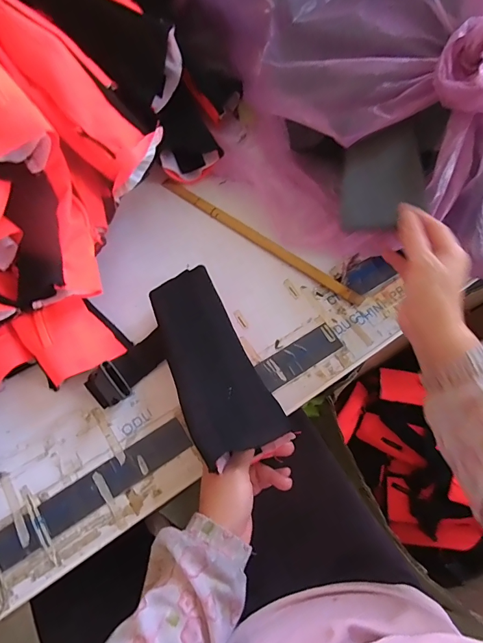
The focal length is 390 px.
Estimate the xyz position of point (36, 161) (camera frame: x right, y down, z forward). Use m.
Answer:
(-0.223, -0.174, 0.421)

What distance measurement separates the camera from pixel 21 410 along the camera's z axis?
0.456 metres

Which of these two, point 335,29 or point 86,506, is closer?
point 86,506

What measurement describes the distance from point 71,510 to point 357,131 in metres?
0.547

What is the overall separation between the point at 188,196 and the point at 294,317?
24.4cm

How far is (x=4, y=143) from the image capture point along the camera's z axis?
15.23 inches

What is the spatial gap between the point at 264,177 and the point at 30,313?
1.152 ft

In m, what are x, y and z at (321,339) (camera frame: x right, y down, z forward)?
(0.103, 0.023, 0.496)

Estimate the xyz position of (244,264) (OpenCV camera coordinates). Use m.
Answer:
(0.004, -0.078, 0.530)

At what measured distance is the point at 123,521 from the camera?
1.355 feet

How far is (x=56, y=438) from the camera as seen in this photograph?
0.443 m

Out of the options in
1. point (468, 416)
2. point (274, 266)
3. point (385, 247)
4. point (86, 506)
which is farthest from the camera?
point (274, 266)

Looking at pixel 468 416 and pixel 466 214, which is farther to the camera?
pixel 466 214

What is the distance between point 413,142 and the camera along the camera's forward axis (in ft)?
1.526

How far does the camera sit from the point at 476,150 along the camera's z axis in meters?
0.437

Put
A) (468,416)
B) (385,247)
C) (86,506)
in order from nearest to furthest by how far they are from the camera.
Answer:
(468,416), (86,506), (385,247)

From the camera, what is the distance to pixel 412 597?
1.303 ft

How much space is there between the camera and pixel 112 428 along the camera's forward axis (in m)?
0.450

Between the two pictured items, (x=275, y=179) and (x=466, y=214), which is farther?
(x=275, y=179)

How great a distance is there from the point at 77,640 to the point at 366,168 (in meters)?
0.658

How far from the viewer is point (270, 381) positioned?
471 mm

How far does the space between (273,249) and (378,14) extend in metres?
0.298

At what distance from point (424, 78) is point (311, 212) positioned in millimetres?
193
